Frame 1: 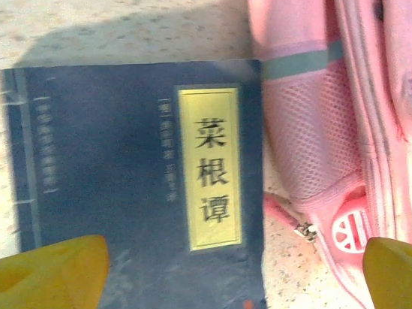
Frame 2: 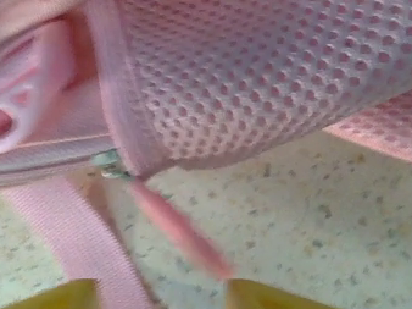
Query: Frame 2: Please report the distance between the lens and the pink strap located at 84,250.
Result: 18 cm
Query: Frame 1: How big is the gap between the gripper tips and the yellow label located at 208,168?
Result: 8 cm
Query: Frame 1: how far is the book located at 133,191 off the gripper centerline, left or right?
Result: 5 cm to the left
